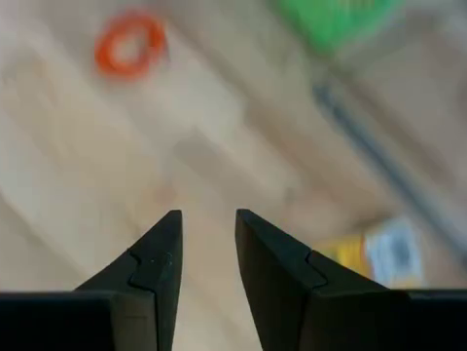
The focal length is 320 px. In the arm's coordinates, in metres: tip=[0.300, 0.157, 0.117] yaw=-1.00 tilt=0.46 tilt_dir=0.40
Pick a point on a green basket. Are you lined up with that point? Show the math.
Green basket: pixel (329, 19)
Where the gripper would land: (186, 214)
Offset right in the picture ≈ 0.121 m
Offset up in the picture ≈ 0.162 m
Picture right, in the arm's axes = (cos(yaw), sin(yaw)) = (cos(-1.00), sin(-1.00)) = (0.540, -0.841)
Picture up, in the arm's axes = (-sin(yaw), cos(yaw)) = (0.841, 0.540)
Move = offset right × picture right + offset up × picture up = 0.121 × (0.540, -0.841) + 0.162 × (0.841, 0.540) = (0.202, -0.014) m
Goal = tip + move = (0.300, 0.157) + (0.202, -0.014) = (0.502, 0.143) m
Length of the move = √(0.202² + (-0.014)²) = 0.202 m
Lined up (within 0.02 m)? 0.202 ≥ 0.02, so no
